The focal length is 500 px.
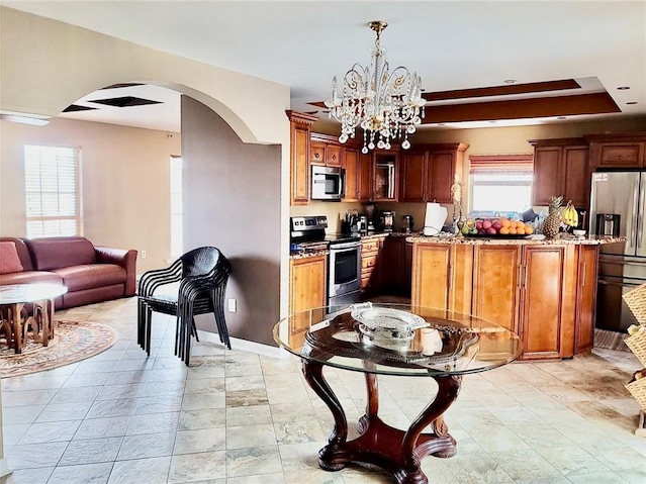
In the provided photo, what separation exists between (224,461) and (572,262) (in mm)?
3498

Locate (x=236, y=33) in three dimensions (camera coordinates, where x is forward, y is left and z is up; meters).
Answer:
(3.04, 0.52, 1.25)

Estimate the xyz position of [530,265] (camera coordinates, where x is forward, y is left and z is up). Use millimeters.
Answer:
(4517, -1856, -208)

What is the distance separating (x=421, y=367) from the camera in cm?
234

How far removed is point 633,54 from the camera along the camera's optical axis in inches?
130

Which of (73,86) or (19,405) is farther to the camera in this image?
(19,405)

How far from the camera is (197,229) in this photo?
5.08m

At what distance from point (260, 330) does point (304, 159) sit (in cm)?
171

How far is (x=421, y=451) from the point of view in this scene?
2815 millimetres

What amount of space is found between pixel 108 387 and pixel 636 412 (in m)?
3.85

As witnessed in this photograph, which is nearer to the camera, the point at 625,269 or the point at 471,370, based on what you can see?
the point at 471,370

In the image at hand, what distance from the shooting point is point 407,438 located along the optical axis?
265 cm

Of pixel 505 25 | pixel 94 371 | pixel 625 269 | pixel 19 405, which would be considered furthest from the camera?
pixel 625 269

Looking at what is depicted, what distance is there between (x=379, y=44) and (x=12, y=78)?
2.05m

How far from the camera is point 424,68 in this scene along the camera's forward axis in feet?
12.7

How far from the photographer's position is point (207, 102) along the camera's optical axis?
4015mm

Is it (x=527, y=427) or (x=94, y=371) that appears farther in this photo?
(x=94, y=371)

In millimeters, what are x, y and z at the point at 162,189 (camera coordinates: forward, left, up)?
(8404, 2679, 876)

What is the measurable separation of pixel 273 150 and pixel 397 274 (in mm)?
3420

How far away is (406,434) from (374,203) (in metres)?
5.59

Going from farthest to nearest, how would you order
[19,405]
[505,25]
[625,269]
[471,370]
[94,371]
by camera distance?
[625,269]
[94,371]
[19,405]
[505,25]
[471,370]

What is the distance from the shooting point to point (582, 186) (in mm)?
6120

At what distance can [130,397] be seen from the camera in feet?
12.2
